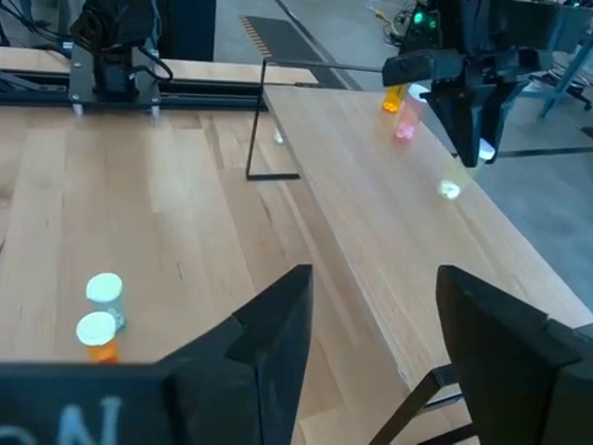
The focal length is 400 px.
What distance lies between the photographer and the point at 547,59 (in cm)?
31.1

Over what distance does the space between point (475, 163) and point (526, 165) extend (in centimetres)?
279.3

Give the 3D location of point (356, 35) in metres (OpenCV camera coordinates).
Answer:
(0.561, -1.733, 3.605)

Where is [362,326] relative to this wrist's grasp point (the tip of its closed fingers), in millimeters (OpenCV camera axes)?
(54, 100, 333)

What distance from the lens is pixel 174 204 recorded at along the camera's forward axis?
52.8 cm

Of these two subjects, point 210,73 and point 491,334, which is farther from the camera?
point 210,73

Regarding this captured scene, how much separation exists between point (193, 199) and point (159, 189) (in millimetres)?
46

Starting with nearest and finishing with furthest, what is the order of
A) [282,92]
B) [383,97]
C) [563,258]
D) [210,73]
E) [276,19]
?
[282,92]
[383,97]
[210,73]
[563,258]
[276,19]

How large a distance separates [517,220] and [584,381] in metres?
2.43

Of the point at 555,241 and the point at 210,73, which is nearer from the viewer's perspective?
the point at 210,73

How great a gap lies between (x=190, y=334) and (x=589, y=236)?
2.55 m

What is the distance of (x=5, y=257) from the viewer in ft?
1.40

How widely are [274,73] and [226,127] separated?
0.841 ft

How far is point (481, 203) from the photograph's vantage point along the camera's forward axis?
398 millimetres

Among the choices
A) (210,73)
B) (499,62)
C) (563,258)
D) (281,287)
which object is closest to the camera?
(281,287)

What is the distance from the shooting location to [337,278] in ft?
1.59

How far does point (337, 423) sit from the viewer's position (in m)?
0.36

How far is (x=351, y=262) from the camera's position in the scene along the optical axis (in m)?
0.30

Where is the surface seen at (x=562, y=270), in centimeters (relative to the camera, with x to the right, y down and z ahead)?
(136.9, 24.6, 190.0)

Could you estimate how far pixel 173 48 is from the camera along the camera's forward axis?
1834mm

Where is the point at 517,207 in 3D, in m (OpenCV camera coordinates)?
(1.328, -0.093, 2.255)

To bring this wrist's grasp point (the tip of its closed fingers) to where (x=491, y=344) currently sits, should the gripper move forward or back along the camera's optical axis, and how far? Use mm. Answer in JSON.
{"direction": "back", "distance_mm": 36}

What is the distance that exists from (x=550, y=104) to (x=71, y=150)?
13.115 ft

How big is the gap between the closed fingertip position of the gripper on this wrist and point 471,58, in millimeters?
266

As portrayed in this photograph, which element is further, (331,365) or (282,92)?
(282,92)

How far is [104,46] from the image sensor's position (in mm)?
602

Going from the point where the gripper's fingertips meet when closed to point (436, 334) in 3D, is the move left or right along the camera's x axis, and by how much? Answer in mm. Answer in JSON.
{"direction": "right", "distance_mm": 77}
